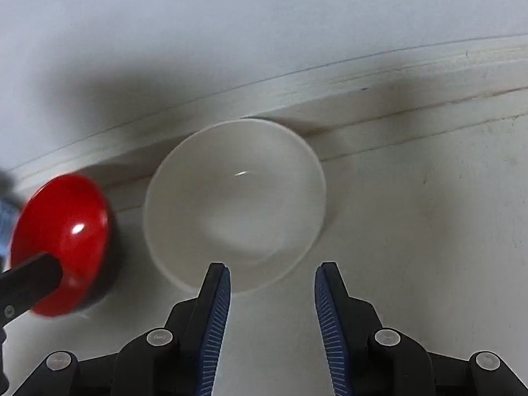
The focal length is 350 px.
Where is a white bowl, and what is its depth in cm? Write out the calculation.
Location: (236, 199)
Opposite edges: (233, 119), (235, 291)
Apparent span = √((235 − 233)² + (291 − 119)²) = 172 px
Physical span ≈ 12.7 cm
Depth = focal length × physical span / apparent span = 350 × 12.7 / 172 = 25.8 cm
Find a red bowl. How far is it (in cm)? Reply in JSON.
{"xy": [66, 215], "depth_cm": 26.8}
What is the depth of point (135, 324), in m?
0.250
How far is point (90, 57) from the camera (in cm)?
20.1
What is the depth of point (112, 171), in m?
0.296
